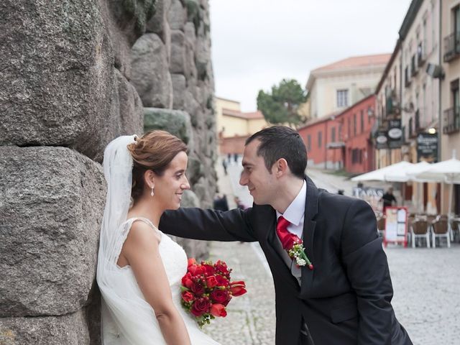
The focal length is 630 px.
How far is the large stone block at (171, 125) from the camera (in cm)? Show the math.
Edge pixels: (143, 115), (192, 130)
True size: about 39.2 cm
Apparent size = sqrt((192 - 143)^2 + (130 - 115)^2) = 51 px
Distance from the camera = focal length * true size / apparent size = 630 * 39.2 / 51 = 484.2 cm
